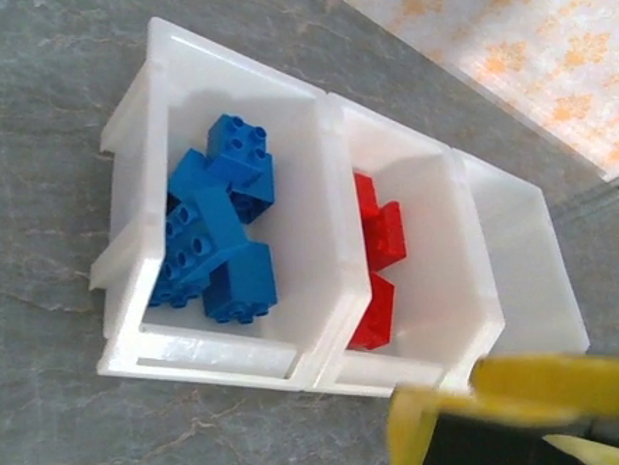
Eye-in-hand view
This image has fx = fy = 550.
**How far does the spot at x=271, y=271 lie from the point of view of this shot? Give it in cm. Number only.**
32.6

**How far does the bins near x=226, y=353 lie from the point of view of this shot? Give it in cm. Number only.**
27.3

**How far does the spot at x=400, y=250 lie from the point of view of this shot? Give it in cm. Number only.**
41.8

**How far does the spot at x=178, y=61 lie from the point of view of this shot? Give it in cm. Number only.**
30.3

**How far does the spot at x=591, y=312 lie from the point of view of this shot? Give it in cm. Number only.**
65.1

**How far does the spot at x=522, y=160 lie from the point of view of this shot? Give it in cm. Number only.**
71.0

